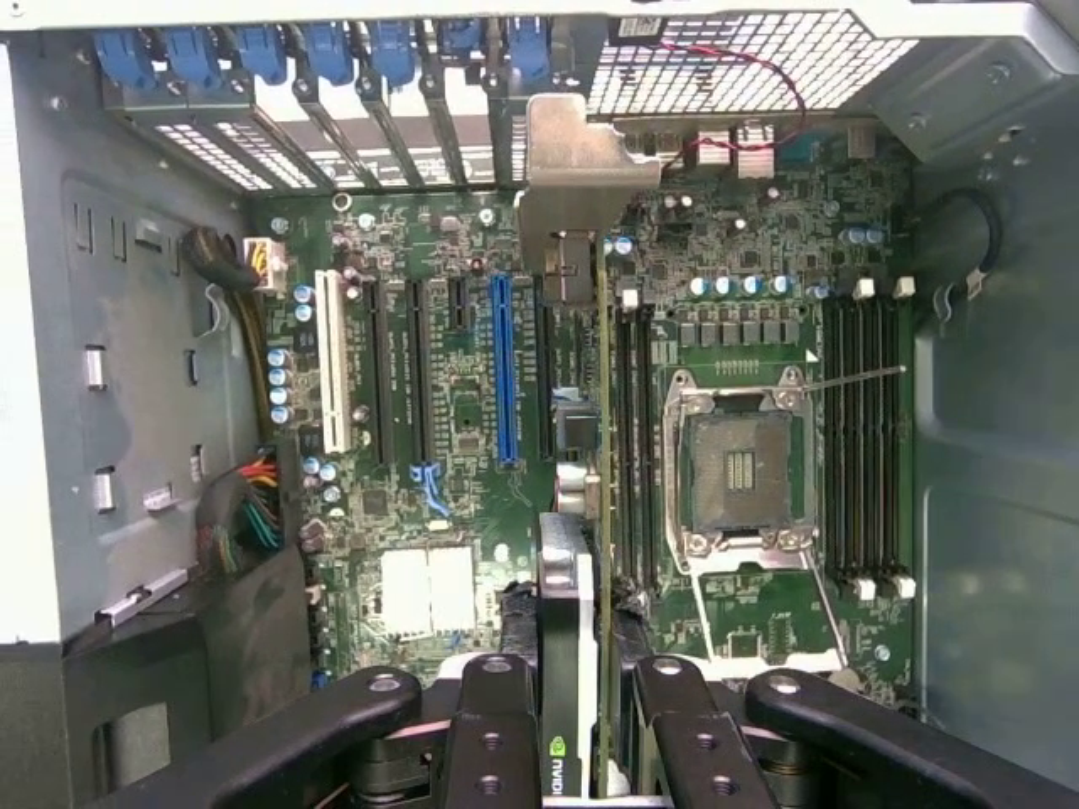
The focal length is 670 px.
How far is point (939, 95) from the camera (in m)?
0.24
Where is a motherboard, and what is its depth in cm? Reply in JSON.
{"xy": [435, 396], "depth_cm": 32.6}
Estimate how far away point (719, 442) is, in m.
0.33
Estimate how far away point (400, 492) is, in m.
0.33
